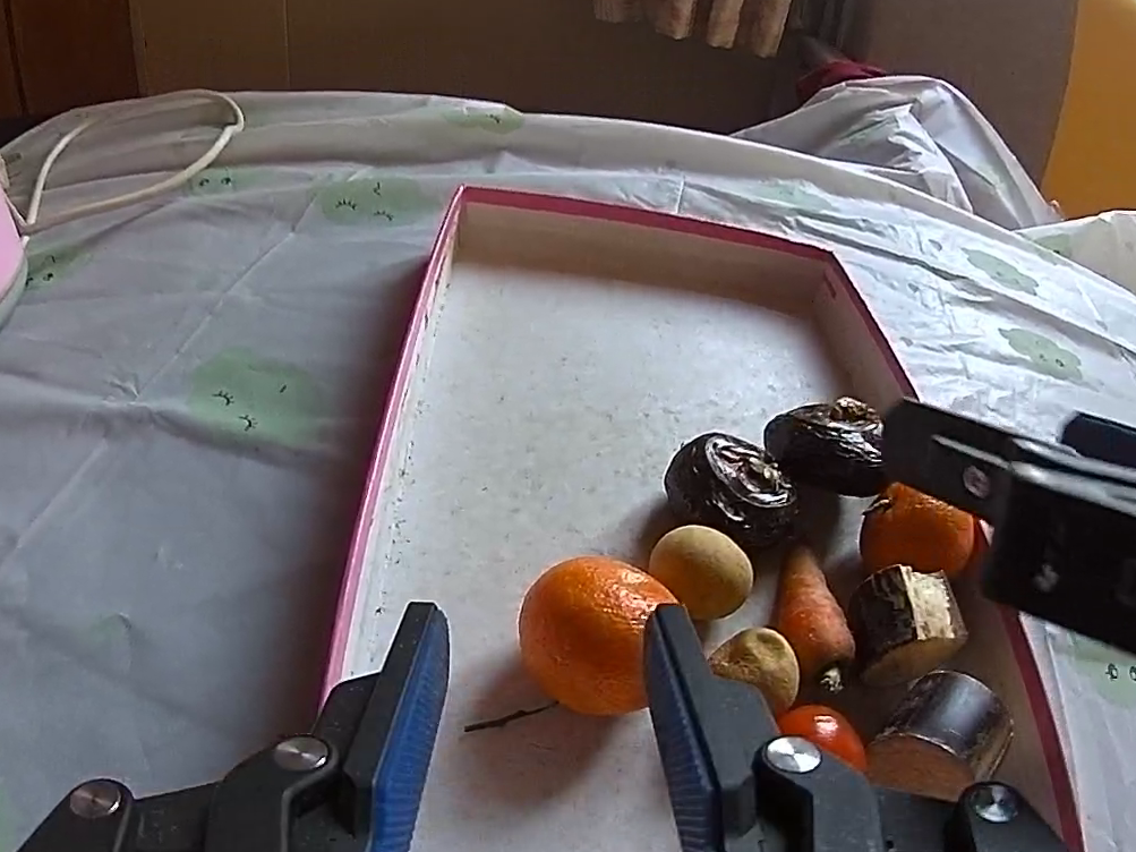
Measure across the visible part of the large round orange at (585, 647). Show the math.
Real size ≈ 3.6 cm
Endpoints: (568, 708), (611, 558)
Size in pixels = √((611 - 568)² + (708 - 558)²) = 156 px
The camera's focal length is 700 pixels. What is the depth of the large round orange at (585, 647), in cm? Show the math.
Depth = focal length × real size / size in pixels = 700 × 3.6 / 156 = 16.2 cm
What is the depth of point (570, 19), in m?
1.097
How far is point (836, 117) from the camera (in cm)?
69.1
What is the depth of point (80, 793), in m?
0.063
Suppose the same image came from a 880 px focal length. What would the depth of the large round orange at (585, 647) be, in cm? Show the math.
Depth = focal length × real size / size in pixels = 880 × 3.6 / 156 = 20.3 cm
